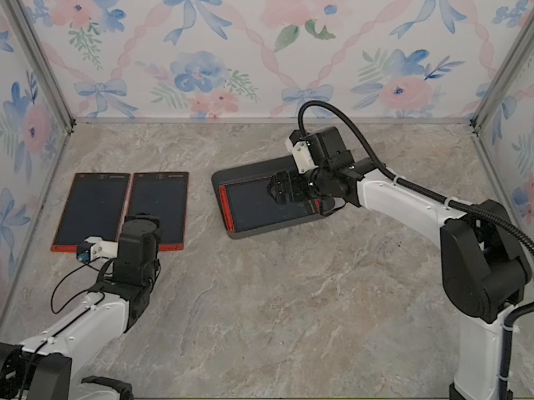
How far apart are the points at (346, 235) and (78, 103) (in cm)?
81.8
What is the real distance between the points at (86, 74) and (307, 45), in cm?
58.5
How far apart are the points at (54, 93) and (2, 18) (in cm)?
24.6
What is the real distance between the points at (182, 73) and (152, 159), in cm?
24.2
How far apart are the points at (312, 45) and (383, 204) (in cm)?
55.1
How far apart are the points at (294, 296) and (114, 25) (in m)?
0.75
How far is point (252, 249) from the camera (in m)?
0.98
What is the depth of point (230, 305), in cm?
90.0
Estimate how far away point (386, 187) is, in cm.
66.0
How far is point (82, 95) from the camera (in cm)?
119.8
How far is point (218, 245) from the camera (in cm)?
98.7
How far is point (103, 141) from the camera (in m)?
1.19
